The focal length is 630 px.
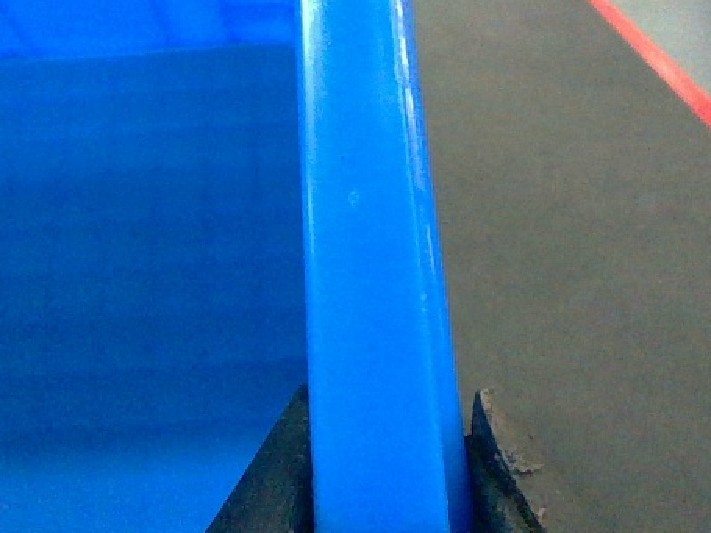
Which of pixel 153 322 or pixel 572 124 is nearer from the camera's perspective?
pixel 153 322

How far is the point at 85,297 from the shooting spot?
256 millimetres

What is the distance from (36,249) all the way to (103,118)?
0.066m

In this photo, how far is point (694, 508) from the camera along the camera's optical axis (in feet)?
1.208

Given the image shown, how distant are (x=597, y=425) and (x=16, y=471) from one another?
1.101 feet

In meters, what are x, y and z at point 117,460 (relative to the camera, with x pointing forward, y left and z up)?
(0.233, 0.089, -0.073)

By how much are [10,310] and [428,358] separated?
23.6 cm

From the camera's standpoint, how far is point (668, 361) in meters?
0.452

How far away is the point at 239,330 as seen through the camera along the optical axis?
24.9 cm

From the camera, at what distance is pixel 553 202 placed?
0.609 metres

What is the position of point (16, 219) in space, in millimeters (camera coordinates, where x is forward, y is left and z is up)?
(270, 150, 21)

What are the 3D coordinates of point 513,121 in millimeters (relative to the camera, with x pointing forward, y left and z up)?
(739, -182, 169)

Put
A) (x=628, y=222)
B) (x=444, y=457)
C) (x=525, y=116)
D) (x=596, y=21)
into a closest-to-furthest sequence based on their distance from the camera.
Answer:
(x=444, y=457) → (x=628, y=222) → (x=525, y=116) → (x=596, y=21)

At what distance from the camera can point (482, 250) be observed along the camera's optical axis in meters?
0.552

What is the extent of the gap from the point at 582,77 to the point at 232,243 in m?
0.697

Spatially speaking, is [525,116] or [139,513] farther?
[525,116]

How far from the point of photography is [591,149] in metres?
0.685

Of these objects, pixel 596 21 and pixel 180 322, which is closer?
pixel 180 322

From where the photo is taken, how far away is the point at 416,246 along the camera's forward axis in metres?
0.081

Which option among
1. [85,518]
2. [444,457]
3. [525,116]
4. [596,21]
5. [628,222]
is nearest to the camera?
[444,457]

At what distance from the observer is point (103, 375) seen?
0.800 feet

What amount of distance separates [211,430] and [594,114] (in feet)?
2.146

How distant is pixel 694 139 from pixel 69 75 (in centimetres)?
64.5
